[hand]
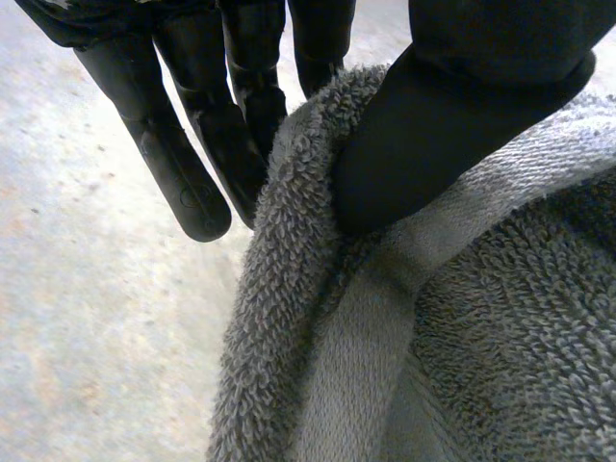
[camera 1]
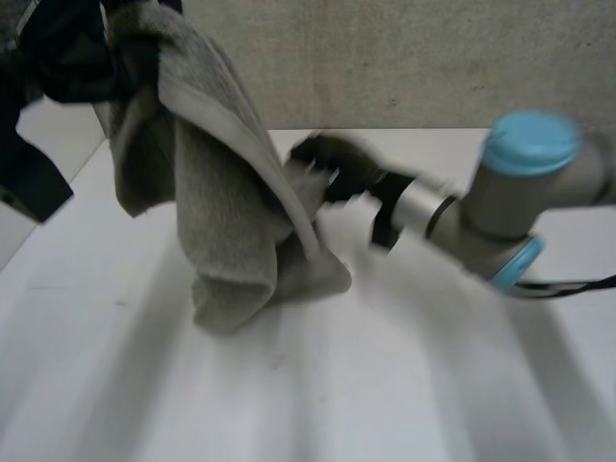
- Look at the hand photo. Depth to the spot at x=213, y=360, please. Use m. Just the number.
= 0.702
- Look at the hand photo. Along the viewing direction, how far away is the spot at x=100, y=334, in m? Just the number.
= 0.650
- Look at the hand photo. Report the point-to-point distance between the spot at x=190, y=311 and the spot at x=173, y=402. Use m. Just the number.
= 0.160
